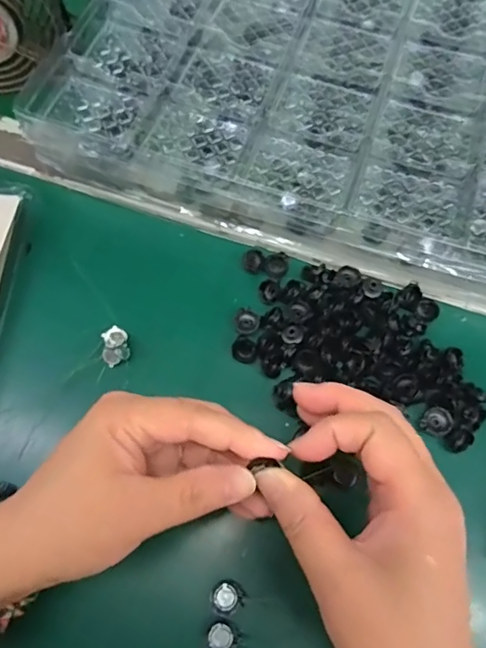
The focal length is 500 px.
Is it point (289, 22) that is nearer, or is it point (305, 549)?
point (305, 549)

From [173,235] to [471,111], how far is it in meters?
0.224

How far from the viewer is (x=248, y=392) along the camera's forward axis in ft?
0.997

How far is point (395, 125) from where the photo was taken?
34.3 cm

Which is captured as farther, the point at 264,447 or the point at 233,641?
the point at 233,641

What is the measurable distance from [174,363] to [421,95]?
253 mm

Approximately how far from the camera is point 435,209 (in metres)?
0.317

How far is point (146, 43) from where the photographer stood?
372mm

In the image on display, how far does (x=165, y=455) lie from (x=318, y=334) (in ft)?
0.410

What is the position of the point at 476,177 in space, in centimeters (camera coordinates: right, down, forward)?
(15.2, -9.5, 32.6)

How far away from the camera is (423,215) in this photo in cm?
31.5

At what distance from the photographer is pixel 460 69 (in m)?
0.362

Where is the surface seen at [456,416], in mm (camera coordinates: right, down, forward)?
(125, 55, 295)

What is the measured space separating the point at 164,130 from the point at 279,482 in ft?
0.788

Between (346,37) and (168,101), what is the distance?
147 millimetres

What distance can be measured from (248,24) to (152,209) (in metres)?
0.164

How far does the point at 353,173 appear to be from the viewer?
1.074 ft

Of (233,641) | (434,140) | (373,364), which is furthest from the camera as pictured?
(434,140)

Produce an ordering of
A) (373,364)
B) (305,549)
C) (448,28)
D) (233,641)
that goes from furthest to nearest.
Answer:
(448,28) → (373,364) → (233,641) → (305,549)

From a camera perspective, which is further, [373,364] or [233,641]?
[373,364]

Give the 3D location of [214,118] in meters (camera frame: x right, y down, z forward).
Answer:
(-0.020, -0.141, 0.346)

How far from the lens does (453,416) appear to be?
295mm

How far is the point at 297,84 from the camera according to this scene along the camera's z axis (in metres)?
0.357
